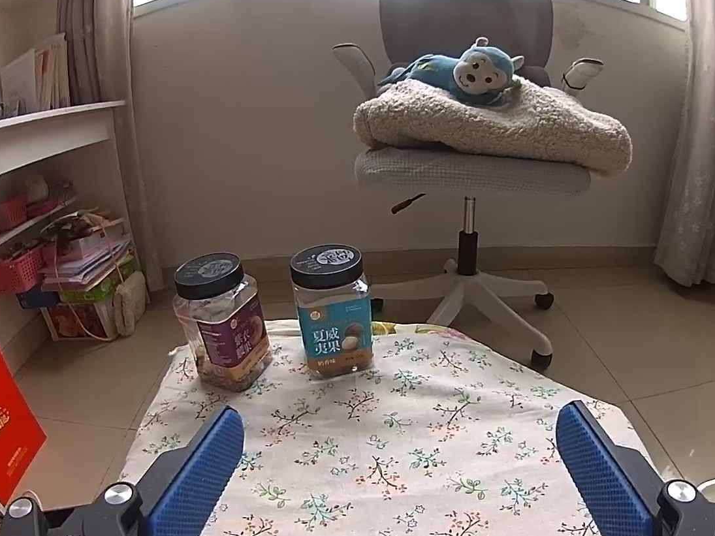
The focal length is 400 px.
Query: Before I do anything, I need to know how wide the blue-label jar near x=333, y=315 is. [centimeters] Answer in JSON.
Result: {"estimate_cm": 9.4}
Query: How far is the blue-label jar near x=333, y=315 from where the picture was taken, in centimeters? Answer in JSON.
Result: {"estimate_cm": 49.6}
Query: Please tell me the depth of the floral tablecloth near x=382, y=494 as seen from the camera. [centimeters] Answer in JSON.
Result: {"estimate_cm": 37.3}
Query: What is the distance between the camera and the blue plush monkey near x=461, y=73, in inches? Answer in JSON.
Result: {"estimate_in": 27.3}
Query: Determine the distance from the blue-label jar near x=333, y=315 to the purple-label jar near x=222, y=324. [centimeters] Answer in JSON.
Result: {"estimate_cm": 14.0}
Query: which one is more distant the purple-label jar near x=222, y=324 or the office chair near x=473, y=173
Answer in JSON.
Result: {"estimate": "office chair"}
